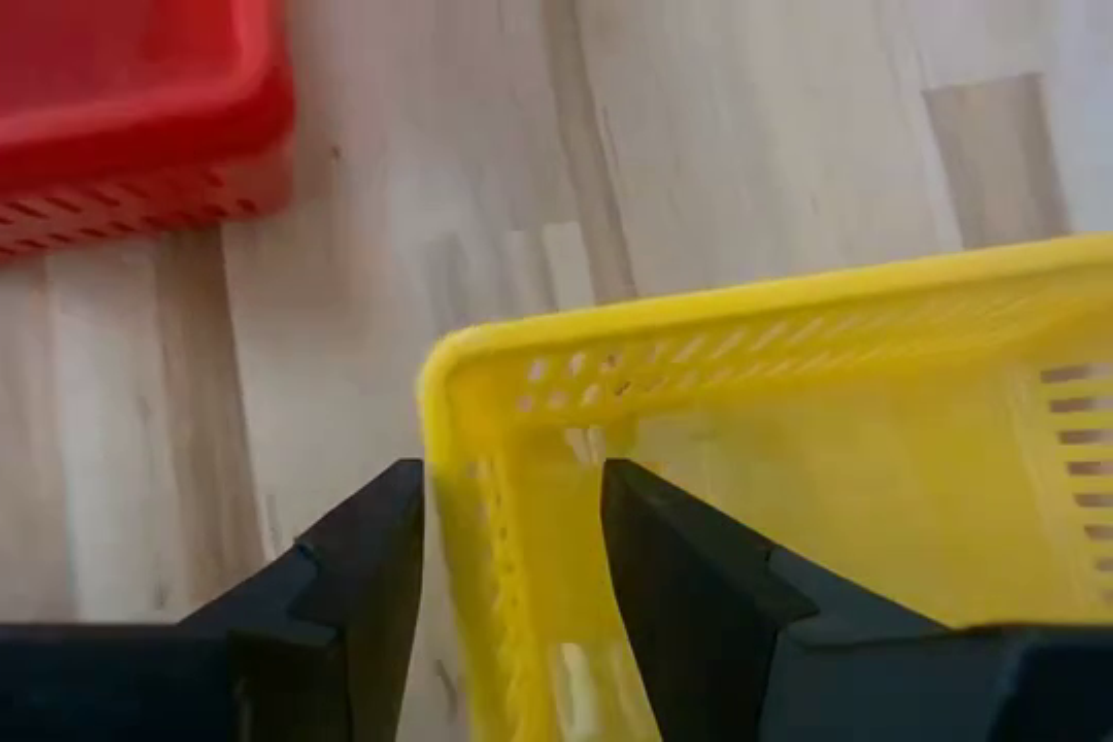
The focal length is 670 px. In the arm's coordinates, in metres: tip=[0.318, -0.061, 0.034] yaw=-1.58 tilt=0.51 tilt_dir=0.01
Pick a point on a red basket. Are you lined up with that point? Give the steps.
Red basket: pixel (25, 126)
Spot straight below the gripper: (507, 490)
Offset right in the picture ≈ -0.081 m
Offset up in the picture ≈ 0.058 m
Picture right, in the arm's axes = (cos(yaw), sin(yaw)) = (cos(-1.58), sin(-1.58)) = (-0.009, -1.000)
Picture up, in the arm's axes = (-sin(yaw), cos(yaw)) = (1.000, -0.009)
Move = offset right × picture right + offset up × picture up = -0.081 × (-0.009, -1.000) + 0.058 × (1.000, -0.009) = (0.059, 0.080) m
New position = tip + move = (0.318, -0.061) + (0.059, 0.080) = (0.377, 0.019) m
Length of the move = √(0.059² + 0.080²) = 0.099 m
Lined up (within 0.02 m)? 0.099 ≥ 0.02, so no
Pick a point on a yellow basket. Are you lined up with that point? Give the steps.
Yellow basket: pixel (872, 402)
Spot straight below the gripper: (507, 490)
Offset right in the picture ≈ 0.092 m
Offset up in the picture ≈ 0.021 m
Picture right, in the arm's axes = (cos(yaw), sin(yaw)) = (cos(-1.58), sin(-1.58)) = (-0.009, -1.000)
Picture up, in the arm's axes = (-sin(yaw), cos(yaw)) = (1.000, -0.009)
Move = offset right × picture right + offset up × picture up = 0.092 × (-0.009, -1.000) + 0.021 × (1.000, -0.009) = (0.020, -0.092) m
New position = tip + move = (0.318, -0.061) + (0.020, -0.092) = (0.338, -0.153) m
Length of the move = √(0.020² + (-0.092)²) = 0.094 m
Lined up (within 0.02 m)? 0.094 ≥ 0.02, so no
